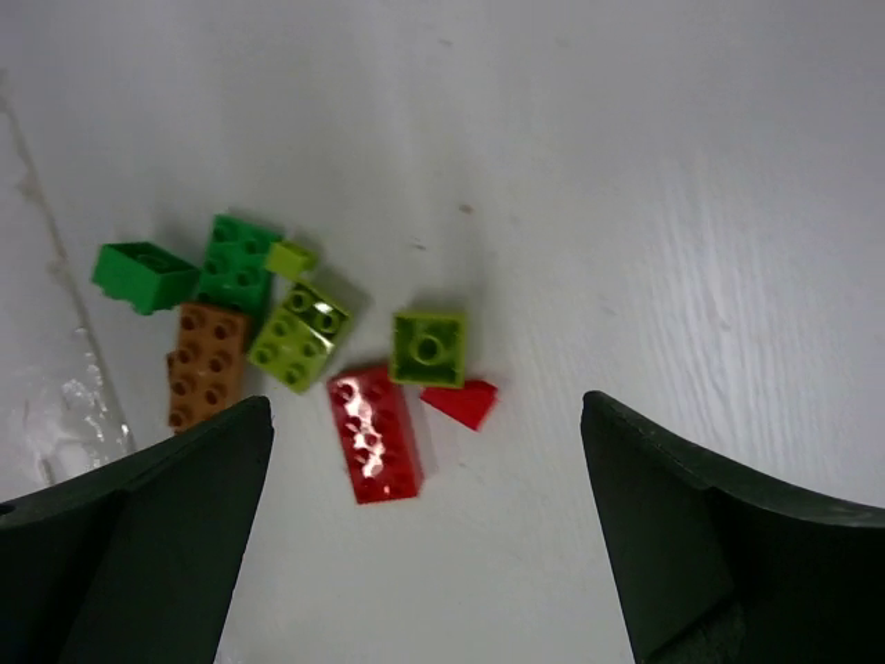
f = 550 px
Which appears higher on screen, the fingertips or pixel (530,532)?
the fingertips
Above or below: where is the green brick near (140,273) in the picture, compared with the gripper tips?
above
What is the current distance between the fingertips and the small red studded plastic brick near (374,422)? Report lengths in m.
0.111 m
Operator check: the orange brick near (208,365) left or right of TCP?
left
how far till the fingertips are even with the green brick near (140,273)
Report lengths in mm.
96 mm
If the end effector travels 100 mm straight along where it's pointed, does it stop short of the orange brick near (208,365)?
no
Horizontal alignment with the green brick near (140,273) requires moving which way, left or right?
left
